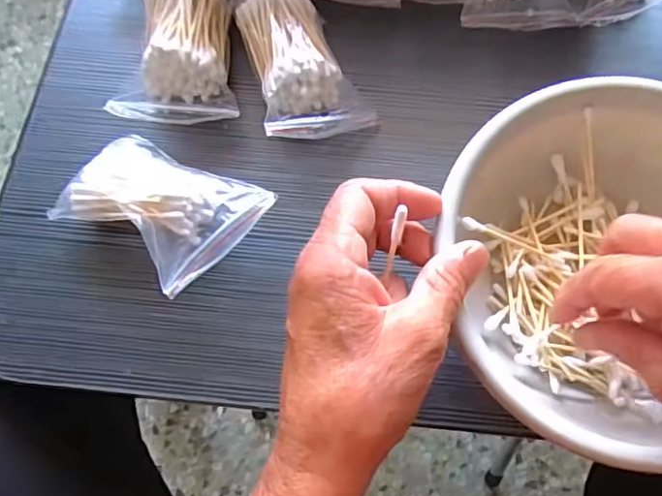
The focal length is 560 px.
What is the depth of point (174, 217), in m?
0.303
